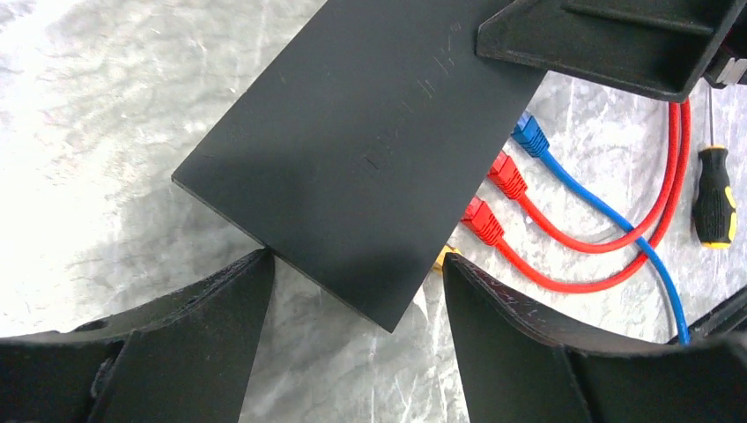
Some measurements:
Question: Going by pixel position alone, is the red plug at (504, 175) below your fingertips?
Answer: No.

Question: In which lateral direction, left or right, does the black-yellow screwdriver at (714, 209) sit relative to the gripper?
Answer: Right.

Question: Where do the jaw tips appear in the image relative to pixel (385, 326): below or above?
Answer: Above.

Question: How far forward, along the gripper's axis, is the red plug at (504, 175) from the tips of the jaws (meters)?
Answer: 0.061 meters.

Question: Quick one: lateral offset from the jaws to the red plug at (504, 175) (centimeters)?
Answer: Right by 7.4 centimeters.

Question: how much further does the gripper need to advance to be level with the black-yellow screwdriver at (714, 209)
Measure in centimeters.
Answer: 11.5 centimeters.

